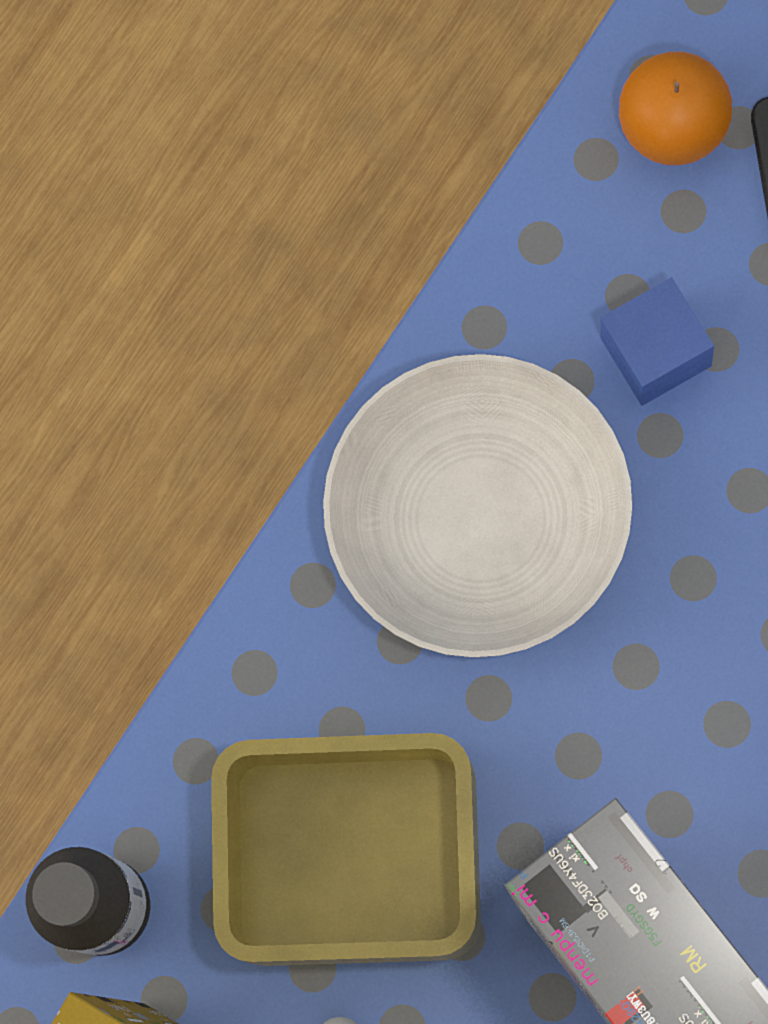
From where this photo was taken, how far away is the bottle @ (87, 902)? 1.34 m from the camera.
need distance the bin @ (345, 850) to the bottle @ (87, 902) It's about 0.16 m.
How far is the bowl @ (477, 505) from where the picture was taken? It's roughly 1.46 m from the lens.
